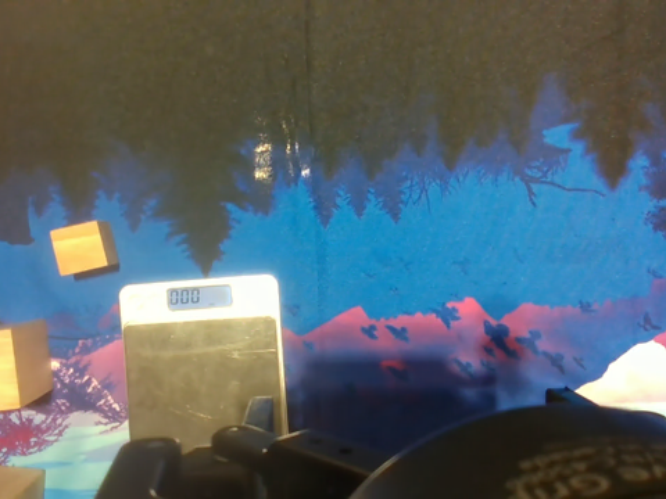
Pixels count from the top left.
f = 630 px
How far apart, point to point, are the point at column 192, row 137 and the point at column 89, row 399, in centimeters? It comes to 19.2 centimeters.
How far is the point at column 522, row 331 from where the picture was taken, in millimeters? Around 437 millimeters.
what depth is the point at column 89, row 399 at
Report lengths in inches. It's about 16.5 inches away.
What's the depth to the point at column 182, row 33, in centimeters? Roughly 41.9 centimeters.
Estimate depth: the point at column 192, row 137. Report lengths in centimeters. 42.2 centimeters, roughly.
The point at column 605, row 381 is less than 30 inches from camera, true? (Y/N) Y
